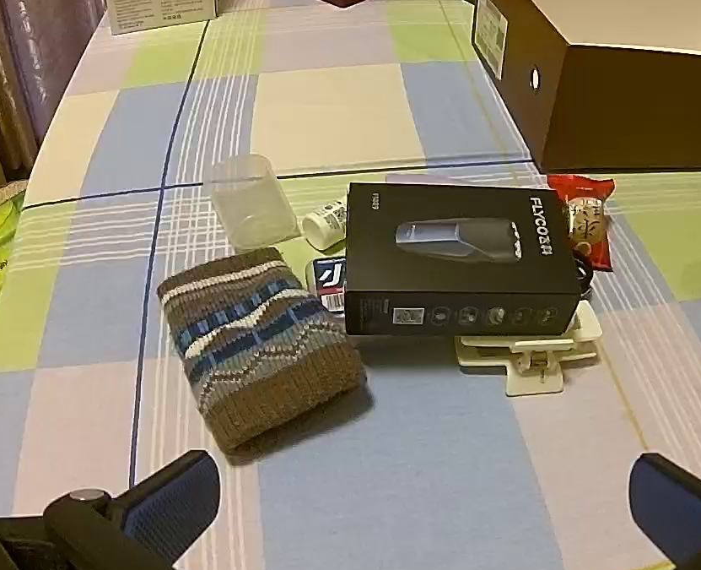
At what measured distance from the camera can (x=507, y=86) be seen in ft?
1.836

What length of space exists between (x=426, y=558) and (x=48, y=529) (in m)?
0.243

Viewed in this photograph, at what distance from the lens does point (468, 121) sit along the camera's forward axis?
56.0 centimetres

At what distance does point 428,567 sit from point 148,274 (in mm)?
276

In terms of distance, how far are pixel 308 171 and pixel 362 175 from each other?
0.145ft

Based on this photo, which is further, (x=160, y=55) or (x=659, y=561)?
(x=160, y=55)

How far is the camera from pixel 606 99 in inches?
17.85

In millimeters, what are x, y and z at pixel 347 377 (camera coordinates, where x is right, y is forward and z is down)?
(-2, 330, 49)

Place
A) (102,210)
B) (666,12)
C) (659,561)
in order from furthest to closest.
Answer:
(666,12) > (102,210) > (659,561)

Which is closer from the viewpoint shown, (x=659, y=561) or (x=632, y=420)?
(x=659, y=561)

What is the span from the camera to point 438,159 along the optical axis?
1.704 feet

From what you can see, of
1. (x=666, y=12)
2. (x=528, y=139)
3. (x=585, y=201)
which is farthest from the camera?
(x=666, y=12)

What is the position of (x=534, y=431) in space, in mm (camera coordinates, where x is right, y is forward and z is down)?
(104, 341, 84)

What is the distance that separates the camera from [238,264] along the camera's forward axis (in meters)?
0.411

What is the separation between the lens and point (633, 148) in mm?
492

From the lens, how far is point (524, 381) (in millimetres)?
356

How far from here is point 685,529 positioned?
0.100 m

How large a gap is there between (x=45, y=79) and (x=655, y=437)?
1796 mm

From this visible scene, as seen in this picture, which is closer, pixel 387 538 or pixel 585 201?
pixel 387 538

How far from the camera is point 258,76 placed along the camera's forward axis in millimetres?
617

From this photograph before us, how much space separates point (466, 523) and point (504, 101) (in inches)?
16.52

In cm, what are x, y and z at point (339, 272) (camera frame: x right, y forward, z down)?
(-0.7, 38.8, -0.8)

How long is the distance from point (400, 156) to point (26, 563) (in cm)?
47.2
